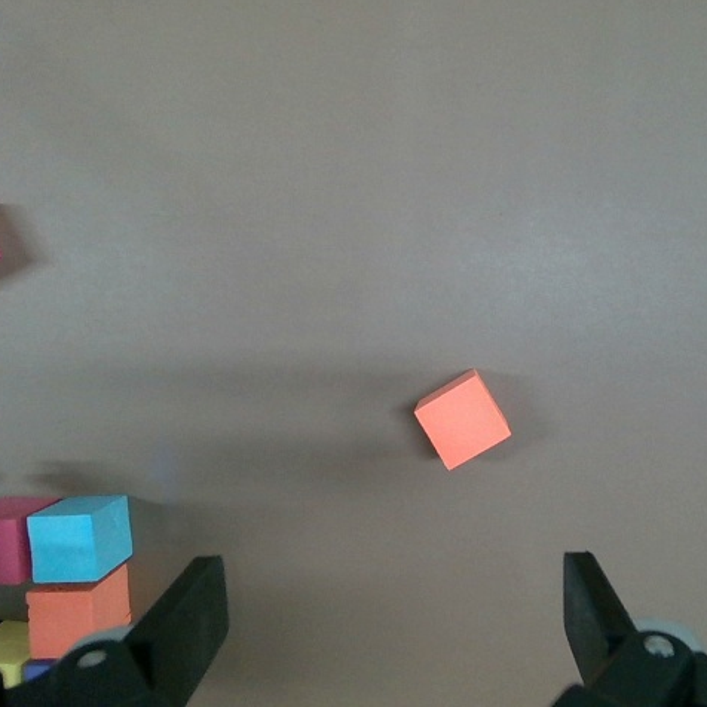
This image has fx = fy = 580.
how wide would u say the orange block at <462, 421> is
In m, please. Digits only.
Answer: 0.063
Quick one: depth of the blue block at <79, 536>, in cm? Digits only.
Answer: 50.4
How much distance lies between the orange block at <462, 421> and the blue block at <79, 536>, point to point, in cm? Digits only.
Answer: 35.4
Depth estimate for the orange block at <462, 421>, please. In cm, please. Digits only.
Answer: 48.6
